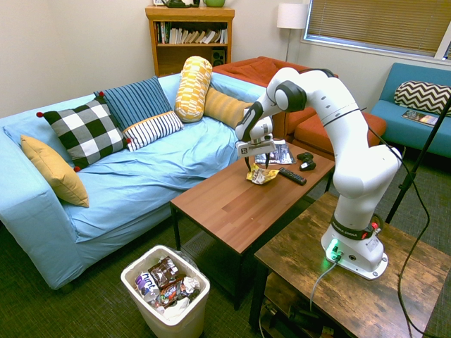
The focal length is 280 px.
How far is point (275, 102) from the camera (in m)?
1.048
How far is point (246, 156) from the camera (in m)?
1.439
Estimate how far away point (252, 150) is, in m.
1.424
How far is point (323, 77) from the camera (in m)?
0.886
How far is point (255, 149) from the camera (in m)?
1.423
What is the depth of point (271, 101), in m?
1.058
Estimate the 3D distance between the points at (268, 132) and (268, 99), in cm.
22.9
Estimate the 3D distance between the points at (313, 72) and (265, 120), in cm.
38.6
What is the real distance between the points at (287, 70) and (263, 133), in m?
0.348
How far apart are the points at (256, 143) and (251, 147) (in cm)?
4.7
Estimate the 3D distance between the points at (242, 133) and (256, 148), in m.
0.215
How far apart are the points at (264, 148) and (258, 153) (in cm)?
3.8
